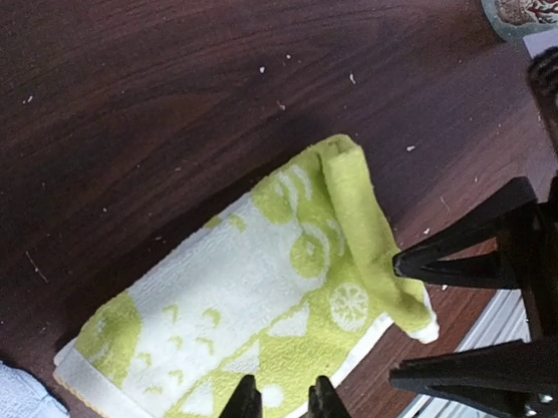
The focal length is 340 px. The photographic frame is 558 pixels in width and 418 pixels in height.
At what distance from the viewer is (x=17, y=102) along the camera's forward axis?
0.129 meters

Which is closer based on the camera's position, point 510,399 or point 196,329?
point 510,399

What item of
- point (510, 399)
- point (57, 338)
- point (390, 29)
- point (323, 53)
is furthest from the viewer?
point (390, 29)

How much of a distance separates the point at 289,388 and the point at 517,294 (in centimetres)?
30.6

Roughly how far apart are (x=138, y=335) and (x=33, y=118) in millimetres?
117

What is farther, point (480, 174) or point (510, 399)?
point (480, 174)

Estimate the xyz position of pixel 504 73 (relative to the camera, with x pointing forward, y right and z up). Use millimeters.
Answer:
(325, 272, 165)

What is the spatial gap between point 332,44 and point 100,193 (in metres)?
0.173

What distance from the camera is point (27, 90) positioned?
0.430ft

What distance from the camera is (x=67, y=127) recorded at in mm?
141

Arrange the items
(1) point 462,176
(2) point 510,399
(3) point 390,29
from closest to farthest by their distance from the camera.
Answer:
(2) point 510,399 → (3) point 390,29 → (1) point 462,176

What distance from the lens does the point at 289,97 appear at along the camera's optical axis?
19.5cm

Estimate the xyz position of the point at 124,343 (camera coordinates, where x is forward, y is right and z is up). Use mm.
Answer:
(132, -69, -60)

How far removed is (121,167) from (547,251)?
7.93 inches

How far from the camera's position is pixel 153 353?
0.141m

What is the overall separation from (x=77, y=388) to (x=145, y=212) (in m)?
0.089

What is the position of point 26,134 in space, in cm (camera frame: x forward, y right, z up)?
(13.2, -12.4, 3.7)

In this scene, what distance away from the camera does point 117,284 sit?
0.492 ft

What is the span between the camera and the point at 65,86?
140mm

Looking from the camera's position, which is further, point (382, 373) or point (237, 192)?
point (382, 373)

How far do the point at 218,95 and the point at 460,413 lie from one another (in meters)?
0.353

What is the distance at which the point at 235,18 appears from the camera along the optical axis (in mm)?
181

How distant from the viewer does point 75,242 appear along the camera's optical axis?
142 millimetres
